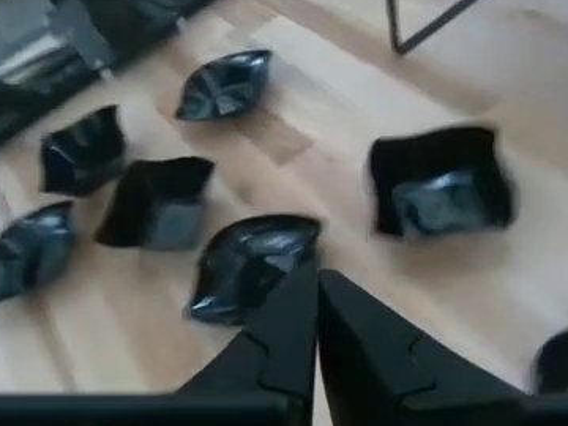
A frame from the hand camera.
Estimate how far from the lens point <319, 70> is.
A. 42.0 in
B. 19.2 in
B
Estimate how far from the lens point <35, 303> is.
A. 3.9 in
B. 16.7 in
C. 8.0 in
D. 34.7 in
B
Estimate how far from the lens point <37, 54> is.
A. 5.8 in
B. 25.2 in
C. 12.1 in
B
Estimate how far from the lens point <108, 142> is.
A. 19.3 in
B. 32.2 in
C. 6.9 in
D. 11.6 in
A
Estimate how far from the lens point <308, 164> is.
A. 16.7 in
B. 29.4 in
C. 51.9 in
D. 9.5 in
A
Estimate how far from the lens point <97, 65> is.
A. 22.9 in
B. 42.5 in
A
